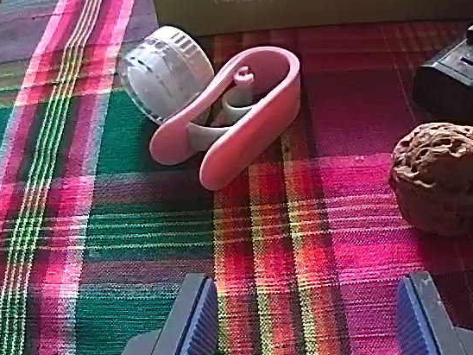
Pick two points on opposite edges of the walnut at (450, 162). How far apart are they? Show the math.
Real size ~ 2.8 cm
Edges: (416, 226), (470, 126)
Size in pixels = sqrt((470 - 416)**2 + (226 - 126)**2) = 114 px
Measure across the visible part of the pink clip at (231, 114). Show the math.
Real size ~ 2.4 cm
Edges: (206, 87), (263, 148)
Size in pixels = sqrt((263 - 206)**2 + (148 - 87)**2) = 83 px
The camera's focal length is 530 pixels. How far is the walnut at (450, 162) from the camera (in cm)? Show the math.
Distance = focal length * real size / size in pixels = 530 * 2.8 / 114 = 13.0 cm
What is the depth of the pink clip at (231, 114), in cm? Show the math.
Distance = focal length * real size / size in pixels = 530 * 2.4 / 83 = 15.3 cm
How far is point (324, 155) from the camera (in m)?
0.157
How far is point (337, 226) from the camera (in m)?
0.141
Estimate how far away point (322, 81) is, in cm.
17.8
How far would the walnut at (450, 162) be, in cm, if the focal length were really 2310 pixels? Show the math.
Distance = focal length * real size / size in pixels = 2310 * 2.8 / 114 = 56.7 cm
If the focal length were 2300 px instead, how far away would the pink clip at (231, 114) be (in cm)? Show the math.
Distance = focal length * real size / size in pixels = 2300 * 2.4 / 83 = 66.5 cm
